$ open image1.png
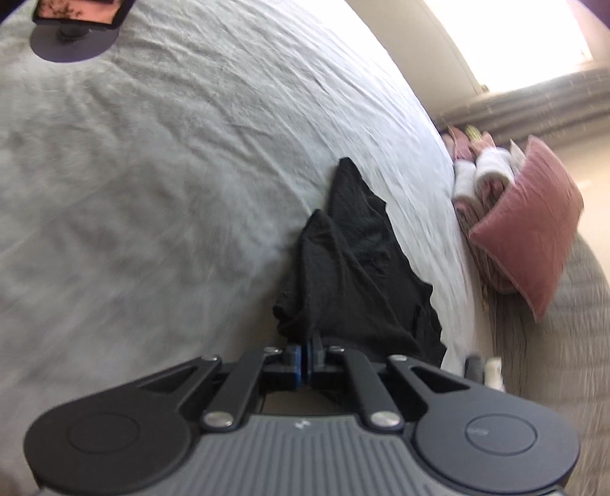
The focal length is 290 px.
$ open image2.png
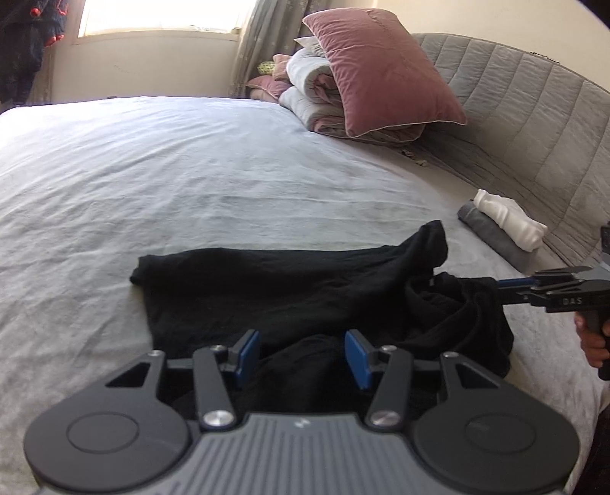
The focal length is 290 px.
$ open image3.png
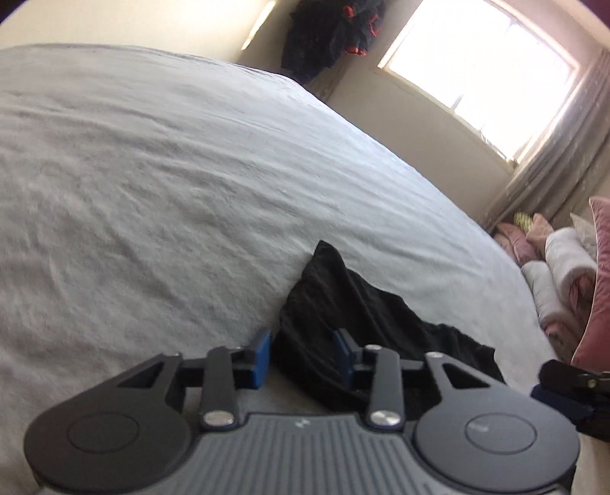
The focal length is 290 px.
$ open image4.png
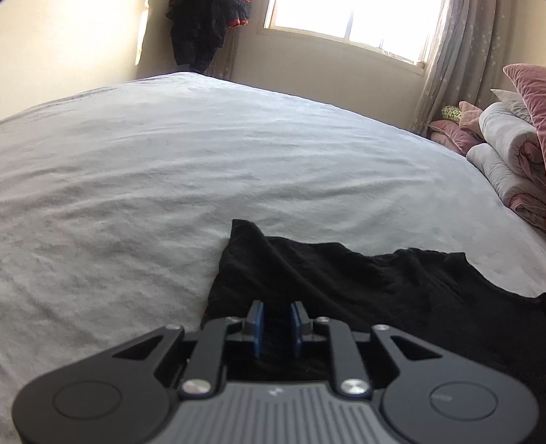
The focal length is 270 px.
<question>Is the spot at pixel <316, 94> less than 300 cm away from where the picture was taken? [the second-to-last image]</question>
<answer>yes</answer>
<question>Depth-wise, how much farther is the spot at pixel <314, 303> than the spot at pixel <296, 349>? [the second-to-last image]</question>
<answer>4 cm.</answer>
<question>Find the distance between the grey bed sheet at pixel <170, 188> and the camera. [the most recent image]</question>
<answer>Somewhere near 26 cm.</answer>
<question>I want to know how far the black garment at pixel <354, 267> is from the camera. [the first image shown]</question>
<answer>I'd say 25 cm.</answer>
